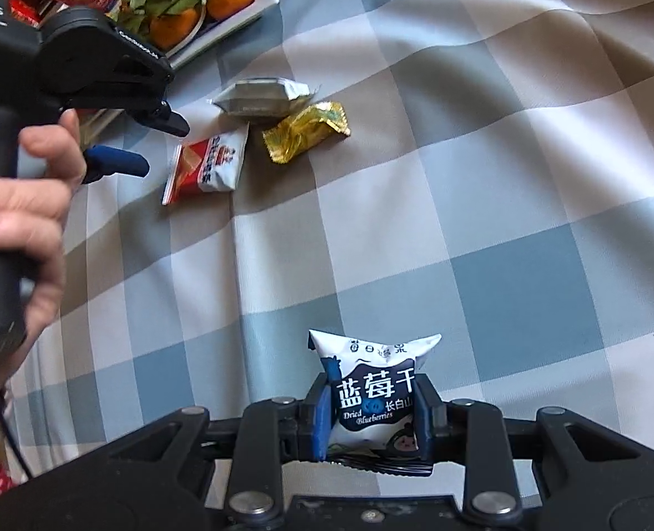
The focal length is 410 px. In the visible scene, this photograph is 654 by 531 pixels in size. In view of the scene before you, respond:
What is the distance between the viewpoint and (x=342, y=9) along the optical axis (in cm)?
25.9

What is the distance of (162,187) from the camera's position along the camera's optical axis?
1.007 ft

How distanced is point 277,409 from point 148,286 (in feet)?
0.779

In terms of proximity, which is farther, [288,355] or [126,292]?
[126,292]

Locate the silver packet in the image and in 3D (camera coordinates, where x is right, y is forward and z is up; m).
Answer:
(261,96), at (-0.043, 0.244, 0.106)

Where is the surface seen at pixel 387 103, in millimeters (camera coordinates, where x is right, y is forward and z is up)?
(34, 229, 96)

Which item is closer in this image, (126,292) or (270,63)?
(270,63)

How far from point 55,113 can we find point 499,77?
0.790ft

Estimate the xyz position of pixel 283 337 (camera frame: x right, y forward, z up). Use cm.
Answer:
(-2.5, 23.1, -4.0)

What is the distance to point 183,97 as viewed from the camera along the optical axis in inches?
12.48

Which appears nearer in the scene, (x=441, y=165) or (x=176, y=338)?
(x=441, y=165)

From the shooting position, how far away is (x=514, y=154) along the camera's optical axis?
0.190 m

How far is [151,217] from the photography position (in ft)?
1.005

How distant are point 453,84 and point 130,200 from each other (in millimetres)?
269

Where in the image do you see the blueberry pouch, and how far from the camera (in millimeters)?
(372,390), 120 millimeters

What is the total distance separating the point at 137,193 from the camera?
321mm

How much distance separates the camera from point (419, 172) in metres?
0.213

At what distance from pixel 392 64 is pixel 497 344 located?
6.88 inches

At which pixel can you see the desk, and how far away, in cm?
[531,168], 18.5 cm

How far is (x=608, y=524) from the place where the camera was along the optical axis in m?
0.040
